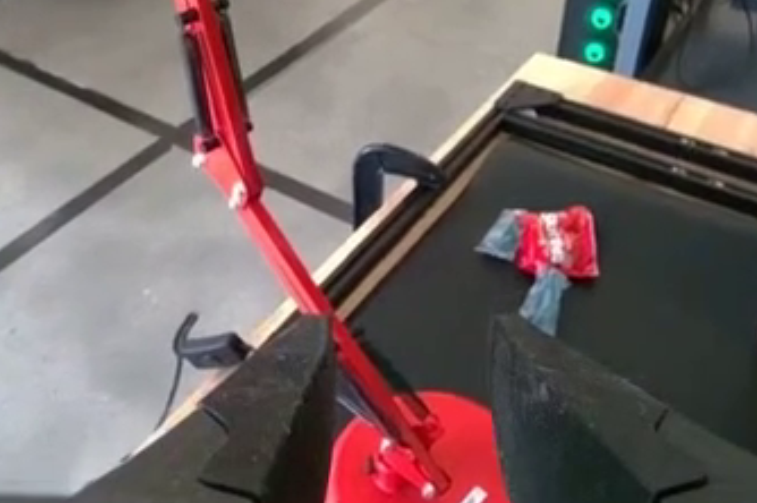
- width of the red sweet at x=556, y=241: 7 centimetres
